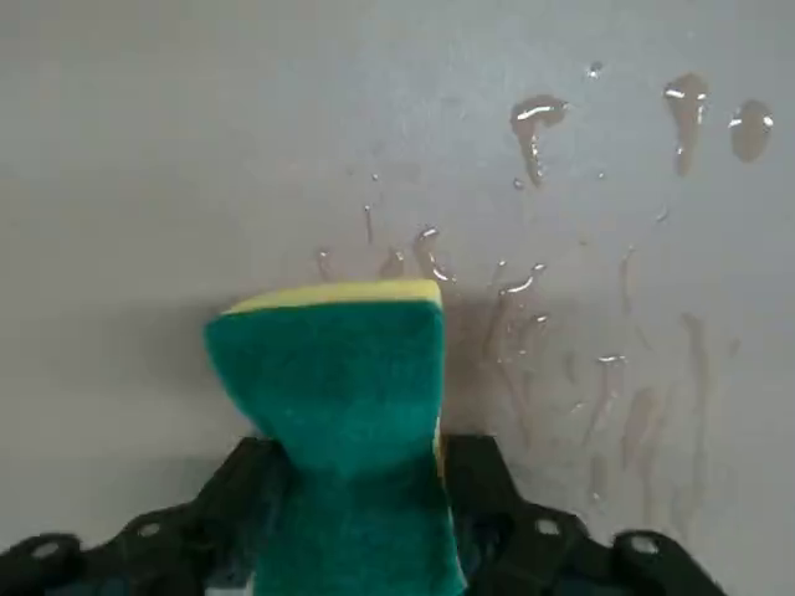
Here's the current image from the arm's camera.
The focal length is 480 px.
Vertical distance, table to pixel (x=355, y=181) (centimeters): 0.0
